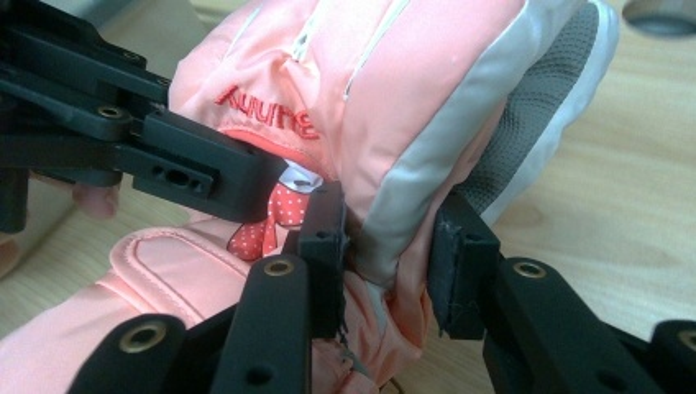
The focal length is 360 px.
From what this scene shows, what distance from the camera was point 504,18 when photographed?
0.065 metres

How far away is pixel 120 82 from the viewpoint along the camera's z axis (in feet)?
0.333

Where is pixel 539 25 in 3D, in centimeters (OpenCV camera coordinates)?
(3.7, -3.3, 6.8)

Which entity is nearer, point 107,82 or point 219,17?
point 107,82

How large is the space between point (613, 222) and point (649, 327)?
46 millimetres

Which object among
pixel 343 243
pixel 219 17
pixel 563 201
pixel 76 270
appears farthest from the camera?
pixel 219 17

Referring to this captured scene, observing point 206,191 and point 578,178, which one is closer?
point 206,191

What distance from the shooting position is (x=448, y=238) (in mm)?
79

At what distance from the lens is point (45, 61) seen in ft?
0.311

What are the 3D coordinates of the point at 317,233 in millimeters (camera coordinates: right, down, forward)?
(-6, 8, 75)

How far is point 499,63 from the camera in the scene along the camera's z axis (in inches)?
2.66

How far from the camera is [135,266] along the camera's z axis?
0.316 feet

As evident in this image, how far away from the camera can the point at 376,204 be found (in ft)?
0.278

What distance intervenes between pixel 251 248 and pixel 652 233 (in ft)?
0.555

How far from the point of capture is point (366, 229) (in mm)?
89

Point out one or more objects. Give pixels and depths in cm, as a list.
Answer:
- glove (394, 91): 7.5 cm

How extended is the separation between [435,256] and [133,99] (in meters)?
0.101
